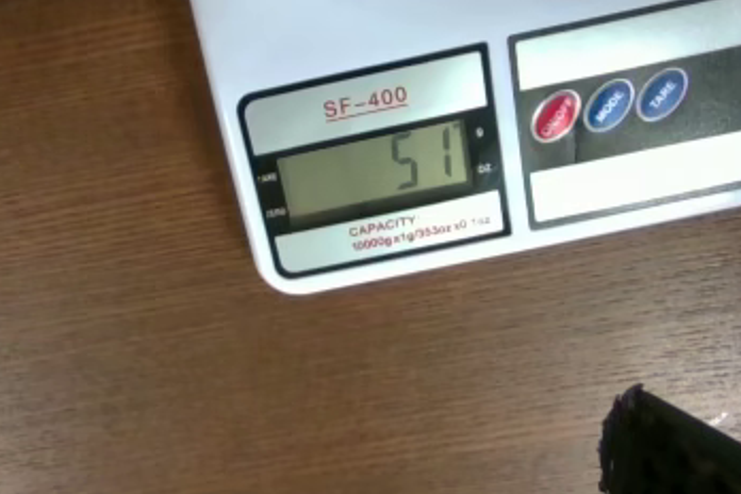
Tell me how far into the scene the red button sits, measured from the camera.
[a] 7 inches
[b] 11 inches
[c] 26 inches
[d] 17 inches

[a] 7 inches

To aim at the scale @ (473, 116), where should the TCP go, across and up or down?
[a] right 2 inches, up 0 inches
[b] left 2 inches, up 0 inches

[a] right 2 inches, up 0 inches

how far away is the scale from the camera in this shot
[a] 7 inches
[b] 11 inches

[a] 7 inches

Relative to my fingertips, how far to the side is the red button?
[a] left 3 inches
[b] right 3 inches

[b] right 3 inches

